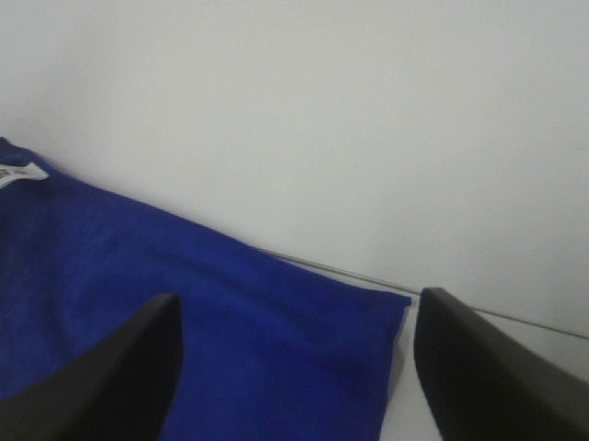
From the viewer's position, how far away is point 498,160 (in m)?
0.314

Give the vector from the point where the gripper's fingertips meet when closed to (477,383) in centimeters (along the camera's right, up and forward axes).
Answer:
(3.4, -0.2, -3.3)

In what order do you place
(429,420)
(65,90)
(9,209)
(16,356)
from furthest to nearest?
1. (65,90)
2. (9,209)
3. (16,356)
4. (429,420)

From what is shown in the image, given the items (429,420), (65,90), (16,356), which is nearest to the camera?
(429,420)

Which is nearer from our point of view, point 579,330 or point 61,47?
point 579,330

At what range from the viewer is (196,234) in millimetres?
314

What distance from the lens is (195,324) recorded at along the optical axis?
28.7 cm

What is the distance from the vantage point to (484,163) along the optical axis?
31.4 cm

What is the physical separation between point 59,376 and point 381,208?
251 mm

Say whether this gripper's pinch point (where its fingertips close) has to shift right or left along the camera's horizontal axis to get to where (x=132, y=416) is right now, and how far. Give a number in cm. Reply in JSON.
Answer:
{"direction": "left", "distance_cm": 3.1}

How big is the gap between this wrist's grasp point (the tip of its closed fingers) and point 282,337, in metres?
0.163

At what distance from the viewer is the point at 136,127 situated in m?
0.367

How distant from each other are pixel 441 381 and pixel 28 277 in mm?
299

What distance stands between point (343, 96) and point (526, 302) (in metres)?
0.191

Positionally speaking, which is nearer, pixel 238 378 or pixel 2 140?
pixel 238 378

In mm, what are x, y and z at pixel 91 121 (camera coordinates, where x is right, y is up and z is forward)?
(-164, 67, 375)

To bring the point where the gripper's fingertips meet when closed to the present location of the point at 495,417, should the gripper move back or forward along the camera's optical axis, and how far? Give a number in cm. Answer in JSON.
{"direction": "back", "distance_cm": 4.1}

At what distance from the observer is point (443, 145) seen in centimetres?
32.5

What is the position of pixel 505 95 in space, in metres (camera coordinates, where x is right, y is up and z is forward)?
(0.153, 0.080, 0.337)

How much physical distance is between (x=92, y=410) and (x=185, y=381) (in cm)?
21.7

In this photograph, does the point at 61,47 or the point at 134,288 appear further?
the point at 61,47

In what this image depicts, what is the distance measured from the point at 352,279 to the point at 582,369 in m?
0.132

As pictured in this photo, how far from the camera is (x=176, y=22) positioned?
416 millimetres

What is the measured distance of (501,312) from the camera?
0.271 meters

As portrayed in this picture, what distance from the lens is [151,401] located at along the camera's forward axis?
9.8 cm

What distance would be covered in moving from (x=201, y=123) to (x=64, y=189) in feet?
0.358

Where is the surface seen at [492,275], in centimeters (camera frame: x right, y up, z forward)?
(12.0, -4.3, 28.1)
